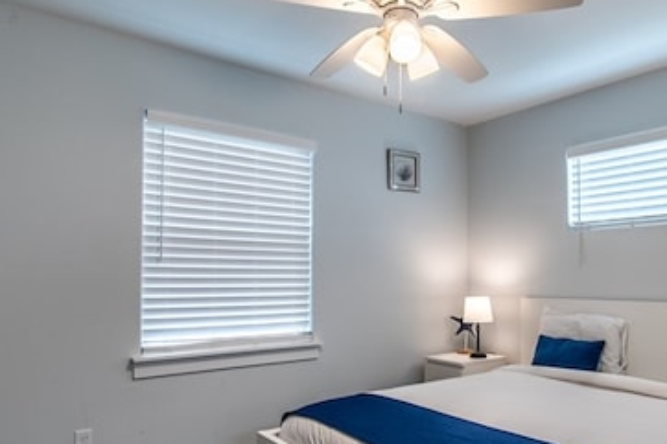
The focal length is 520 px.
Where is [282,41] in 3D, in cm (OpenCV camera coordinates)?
(-26, -101, 313)

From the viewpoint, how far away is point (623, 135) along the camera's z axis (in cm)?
336

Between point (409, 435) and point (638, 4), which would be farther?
point (638, 4)

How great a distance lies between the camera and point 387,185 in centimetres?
410

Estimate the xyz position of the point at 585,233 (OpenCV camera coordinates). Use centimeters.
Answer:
(183, 8, 356)

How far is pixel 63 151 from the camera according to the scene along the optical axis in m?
3.02

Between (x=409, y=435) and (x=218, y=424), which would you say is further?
(x=218, y=424)

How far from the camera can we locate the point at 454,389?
9.39 ft

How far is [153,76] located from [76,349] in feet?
5.19

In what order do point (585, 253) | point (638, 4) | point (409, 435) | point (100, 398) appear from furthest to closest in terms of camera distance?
point (585, 253) > point (100, 398) > point (638, 4) > point (409, 435)

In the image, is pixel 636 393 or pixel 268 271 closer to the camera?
pixel 636 393

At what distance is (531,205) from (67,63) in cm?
315

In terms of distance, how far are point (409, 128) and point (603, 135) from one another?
1505mm

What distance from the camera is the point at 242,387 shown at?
11.1ft

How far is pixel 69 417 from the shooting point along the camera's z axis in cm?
291

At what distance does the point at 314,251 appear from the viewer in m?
3.72

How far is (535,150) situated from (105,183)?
117 inches

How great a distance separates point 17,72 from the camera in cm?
295

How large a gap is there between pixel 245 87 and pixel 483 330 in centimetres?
264

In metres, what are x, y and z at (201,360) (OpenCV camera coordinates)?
(-0.77, 0.85, 3.25)

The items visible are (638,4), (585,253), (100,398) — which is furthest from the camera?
(585,253)

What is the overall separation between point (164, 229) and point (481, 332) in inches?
103

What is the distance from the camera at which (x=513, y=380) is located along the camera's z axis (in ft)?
9.98
